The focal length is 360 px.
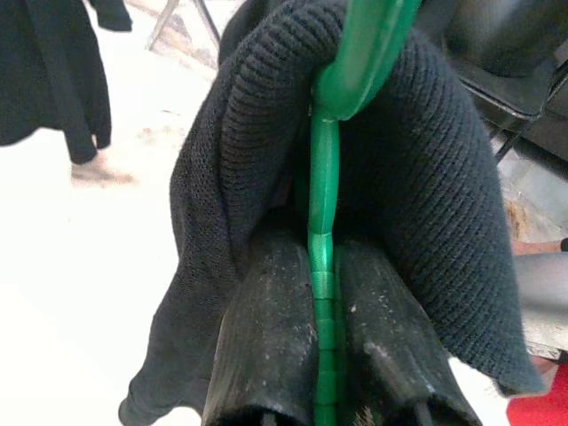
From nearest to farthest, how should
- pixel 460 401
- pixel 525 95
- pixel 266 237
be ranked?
pixel 460 401 < pixel 266 237 < pixel 525 95

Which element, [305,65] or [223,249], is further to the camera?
[223,249]

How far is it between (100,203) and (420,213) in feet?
3.256

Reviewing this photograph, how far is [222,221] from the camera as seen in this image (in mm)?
81

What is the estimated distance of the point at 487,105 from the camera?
0.819 meters

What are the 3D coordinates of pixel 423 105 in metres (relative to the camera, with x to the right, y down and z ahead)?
(0.024, -0.019, 0.062)

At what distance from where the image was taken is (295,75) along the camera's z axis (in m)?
0.062

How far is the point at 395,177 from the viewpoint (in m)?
0.071

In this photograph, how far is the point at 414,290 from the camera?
0.238 ft

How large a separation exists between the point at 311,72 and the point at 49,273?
946 millimetres

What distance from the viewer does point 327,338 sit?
67 millimetres

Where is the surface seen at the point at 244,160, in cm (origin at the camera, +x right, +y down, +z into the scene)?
(-0.8, -1.1, 7.1)

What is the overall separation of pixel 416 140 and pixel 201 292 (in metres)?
0.069

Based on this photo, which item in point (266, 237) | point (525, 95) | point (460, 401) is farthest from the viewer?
point (525, 95)

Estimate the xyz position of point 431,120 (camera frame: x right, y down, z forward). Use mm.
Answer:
(26, -17, 63)

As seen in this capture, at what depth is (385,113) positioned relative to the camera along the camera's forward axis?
6.6 cm

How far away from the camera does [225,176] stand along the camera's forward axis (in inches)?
2.93

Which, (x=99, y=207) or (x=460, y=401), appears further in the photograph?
(x=99, y=207)

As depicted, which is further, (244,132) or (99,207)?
(99,207)

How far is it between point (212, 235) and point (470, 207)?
5.5cm

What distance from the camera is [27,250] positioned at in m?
0.832

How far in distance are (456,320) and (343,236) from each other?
0.028m

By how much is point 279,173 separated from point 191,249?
0.031 metres
